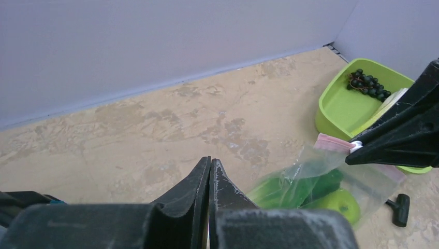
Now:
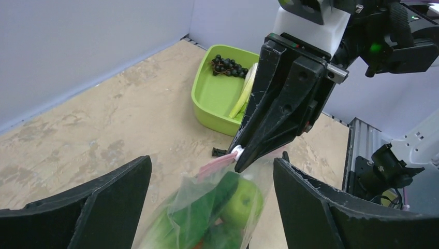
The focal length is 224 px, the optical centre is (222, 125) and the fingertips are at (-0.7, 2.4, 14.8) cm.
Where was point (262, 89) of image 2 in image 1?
[409, 101]
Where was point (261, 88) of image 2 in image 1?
[409, 100]
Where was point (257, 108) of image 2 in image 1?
[396, 116]
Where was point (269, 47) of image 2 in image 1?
[438, 64]
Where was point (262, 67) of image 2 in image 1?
[421, 81]
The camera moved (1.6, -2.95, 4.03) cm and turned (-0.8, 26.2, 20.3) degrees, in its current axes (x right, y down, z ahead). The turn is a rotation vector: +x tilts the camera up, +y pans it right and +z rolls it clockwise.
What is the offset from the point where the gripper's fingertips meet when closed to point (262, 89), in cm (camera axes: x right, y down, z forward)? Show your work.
In image 1: (409, 101)
Lens distortion: small
With the camera's turn undone = (409, 101) rotated by (0.8, -26.2, -20.3) degrees = (263, 68)
Parallax in y = 68 - 89 = -21 px
Pixels from centre = 68 - 125 = -57 px
Depth = (focal length * move down - pixels from centre * move ahead) / parallax = (224 * (-2.95) - (-57) * 4.03) / (-21) = (-660.8 - (-229.71)) / (-21) = -431.09 / (-21) = 20.5 cm
Right of the camera = (x - centre x) * depth / focal length = (262 - 222) * 20.5 / 224 = 3.7 cm
Down from the camera = (y - centre y) * depth / focal length = (89 - 125) * 20.5 / 224 = -3.3 cm
From the fingertips = (right, down, depth) - fingertips = (3.7, -3.3, 20.5) - (-0.7, 2.4, 14.8) = (4.4, -5.7, 5.7) cm
If I closed now, would that point be between the fingertips? no
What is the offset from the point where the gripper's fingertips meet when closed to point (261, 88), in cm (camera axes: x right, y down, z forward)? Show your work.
In image 1: (409, 100)
Lens distortion: small
With the camera's turn undone = (409, 100) rotated by (0.8, -26.2, -20.3) degrees = (263, 67)
Parallax in y = 67 - 88 = -21 px
Pixels from centre = 67 - 125 = -58 px
Depth = (focal length * move down - pixels from centre * move ahead) / parallax = (224 * (-2.95) - (-58) * 4.03) / (-21) = (-660.8 - (-233.74)) / (-21) = -427.06 / (-21) = 20.3 cm
Right of the camera = (x - centre x) * depth / focal length = (261 - 222) * 20.3 / 224 = 3.5 cm
Down from the camera = (y - centre y) * depth / focal length = (88 - 125) * 20.3 / 224 = -3.4 cm
From the fingertips = (right, down, depth) - fingertips = (3.5, -3.4, 20.3) - (-0.7, 2.4, 14.8) = (4.2, -5.8, 5.5) cm
If I closed now, would that point be between the fingertips? no
